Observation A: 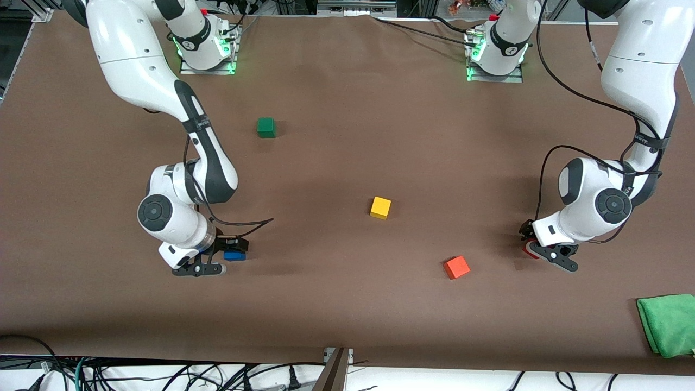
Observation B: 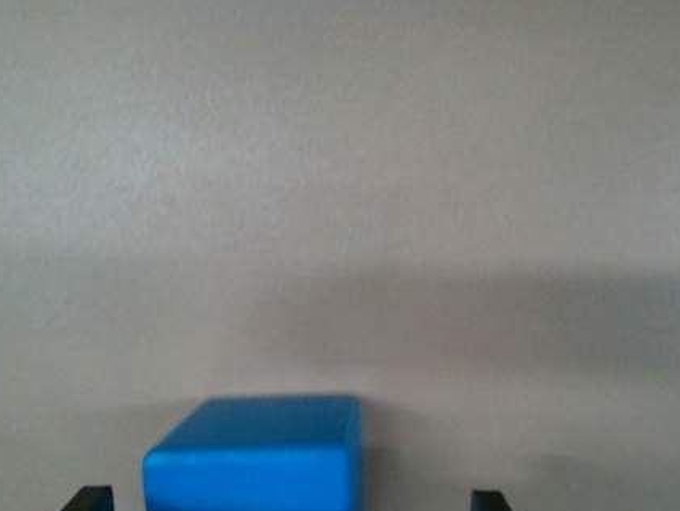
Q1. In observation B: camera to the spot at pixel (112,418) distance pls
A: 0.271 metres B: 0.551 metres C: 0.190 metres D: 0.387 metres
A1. C

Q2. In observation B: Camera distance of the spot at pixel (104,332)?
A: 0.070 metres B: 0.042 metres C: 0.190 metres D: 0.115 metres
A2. C

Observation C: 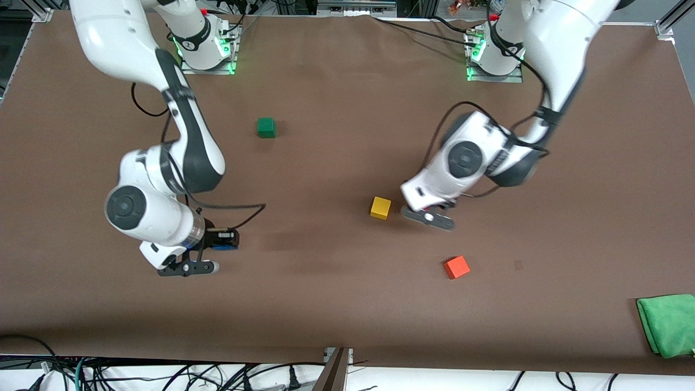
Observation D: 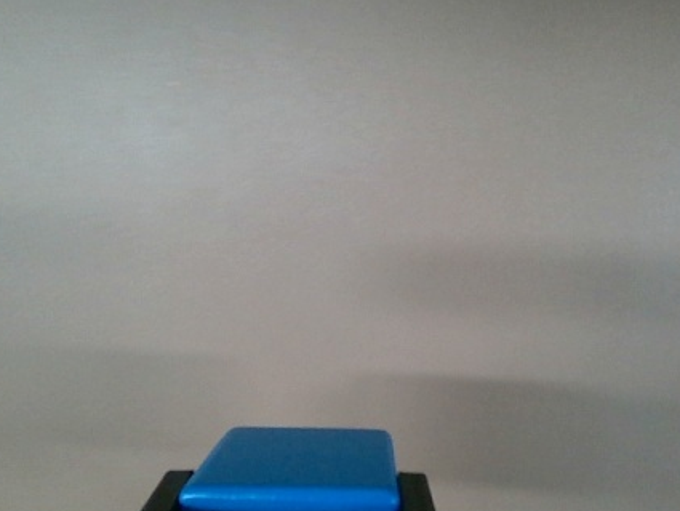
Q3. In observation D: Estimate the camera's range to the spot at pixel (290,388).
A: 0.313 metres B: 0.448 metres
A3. A

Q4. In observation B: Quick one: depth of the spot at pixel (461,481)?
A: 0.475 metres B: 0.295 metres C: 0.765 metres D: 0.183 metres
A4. D

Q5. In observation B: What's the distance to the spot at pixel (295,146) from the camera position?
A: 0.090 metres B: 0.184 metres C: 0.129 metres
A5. B

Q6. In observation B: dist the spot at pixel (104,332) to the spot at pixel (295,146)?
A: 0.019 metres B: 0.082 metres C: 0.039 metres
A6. B

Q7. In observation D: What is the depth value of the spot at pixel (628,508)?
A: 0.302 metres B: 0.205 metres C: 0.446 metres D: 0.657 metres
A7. A

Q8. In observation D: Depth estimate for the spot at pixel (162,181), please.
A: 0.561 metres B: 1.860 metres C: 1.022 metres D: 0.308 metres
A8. D

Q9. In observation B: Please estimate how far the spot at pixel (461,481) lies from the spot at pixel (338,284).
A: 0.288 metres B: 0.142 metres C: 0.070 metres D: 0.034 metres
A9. C

